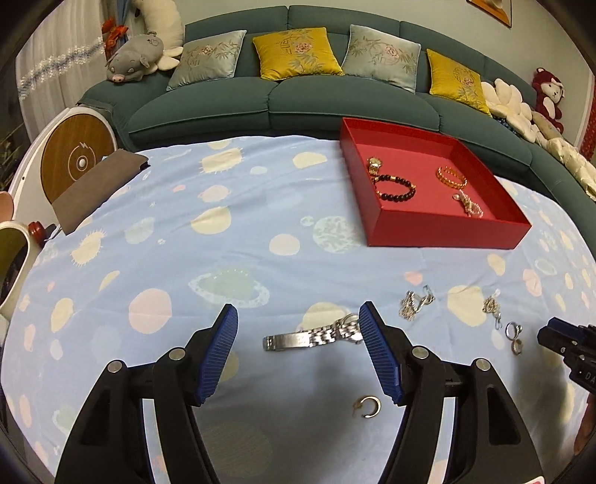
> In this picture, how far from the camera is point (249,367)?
The z-distance from the camera to point (249,367) is 14.9 centimetres.
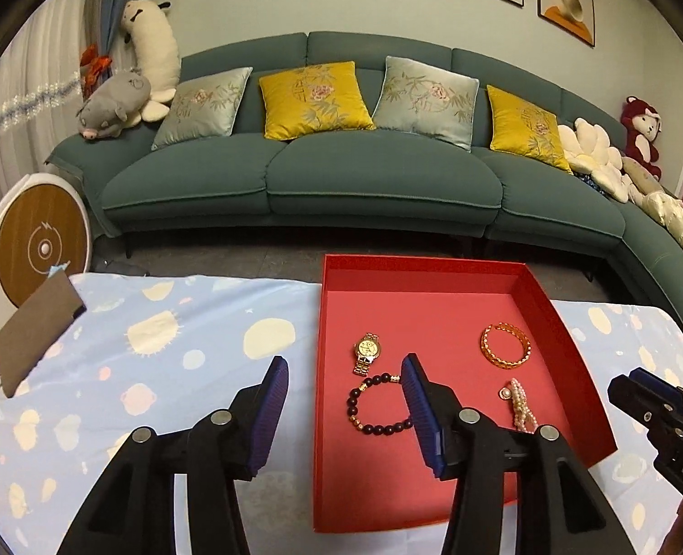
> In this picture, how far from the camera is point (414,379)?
The z-distance from the camera to point (414,379) is 9.6 centimetres.
